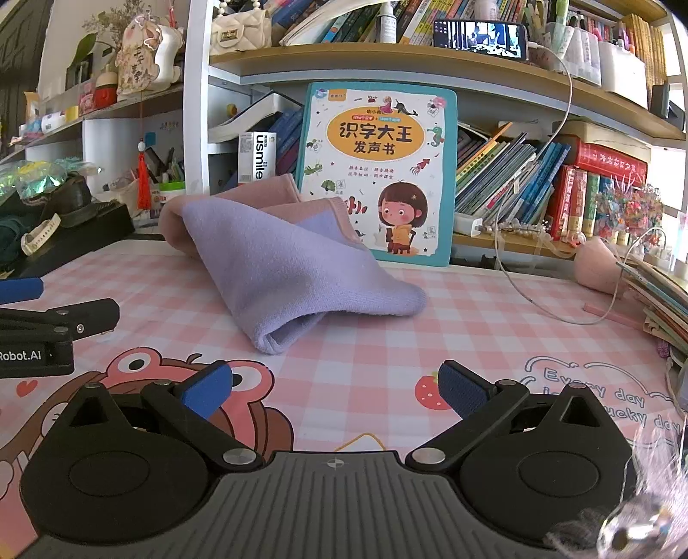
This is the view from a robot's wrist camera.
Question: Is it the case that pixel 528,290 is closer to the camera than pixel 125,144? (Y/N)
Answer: Y

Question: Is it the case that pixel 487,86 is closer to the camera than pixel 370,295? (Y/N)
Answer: N

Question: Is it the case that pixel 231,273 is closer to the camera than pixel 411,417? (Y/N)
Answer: N

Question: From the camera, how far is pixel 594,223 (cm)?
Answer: 50.6 cm

